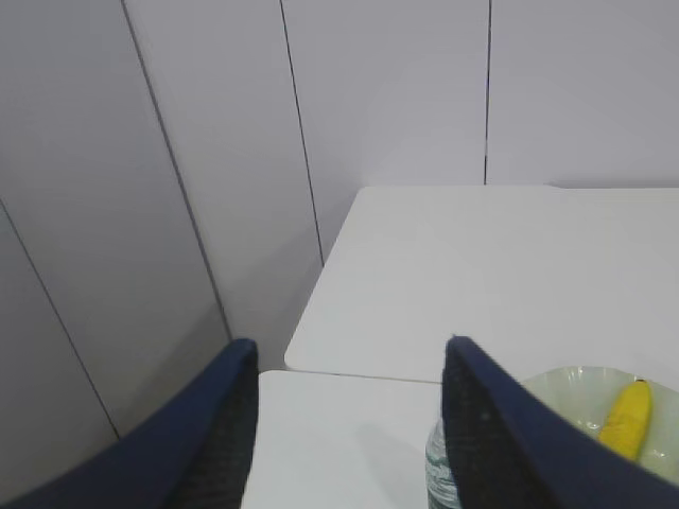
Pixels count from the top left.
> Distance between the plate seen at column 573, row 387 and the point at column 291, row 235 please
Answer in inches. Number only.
33.7
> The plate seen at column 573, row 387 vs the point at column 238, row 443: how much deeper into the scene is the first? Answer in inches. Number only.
19.0
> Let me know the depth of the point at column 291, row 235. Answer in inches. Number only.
52.4
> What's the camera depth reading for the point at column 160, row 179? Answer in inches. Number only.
49.3
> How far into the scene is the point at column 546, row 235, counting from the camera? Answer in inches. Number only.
36.8
